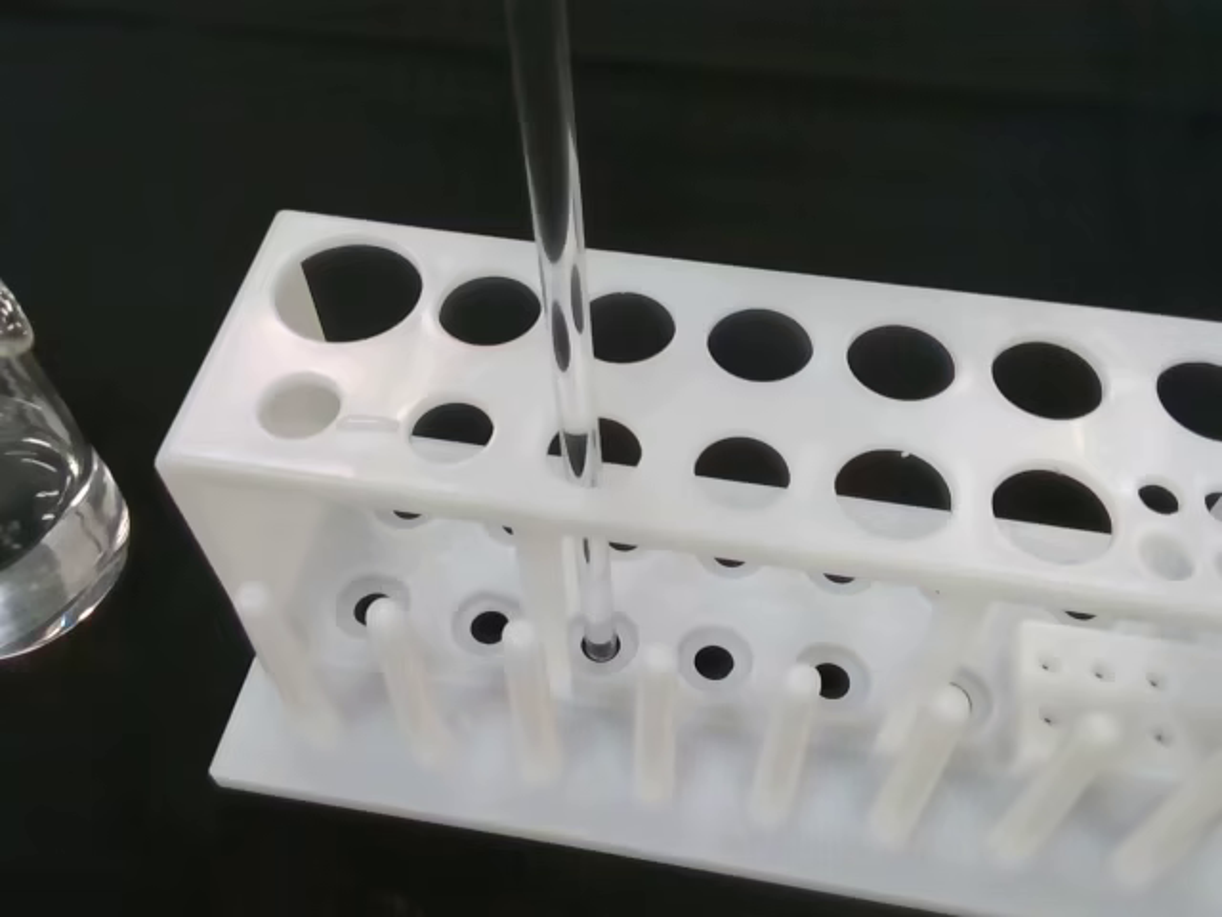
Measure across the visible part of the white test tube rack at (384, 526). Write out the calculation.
Actual size ≈ 13.2 cm
Opposite edges: (669, 860), (740, 268)
Size in pixels = √((740 − 669)² + (860 − 268)²) = 596 px
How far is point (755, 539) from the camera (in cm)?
21.0
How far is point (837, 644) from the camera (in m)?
0.290
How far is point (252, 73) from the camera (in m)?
0.431
